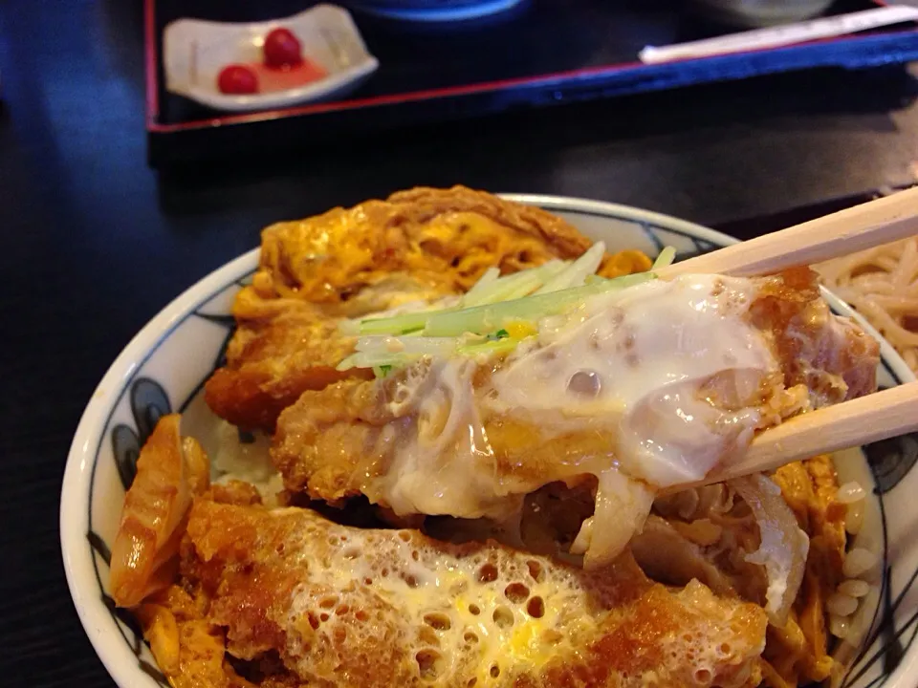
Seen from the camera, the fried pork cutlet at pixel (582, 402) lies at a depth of 17.1 centimeters.
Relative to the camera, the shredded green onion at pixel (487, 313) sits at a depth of 19.2 centimeters.
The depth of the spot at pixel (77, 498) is 19.8 centimeters.
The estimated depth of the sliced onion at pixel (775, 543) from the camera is 18.5 centimeters.
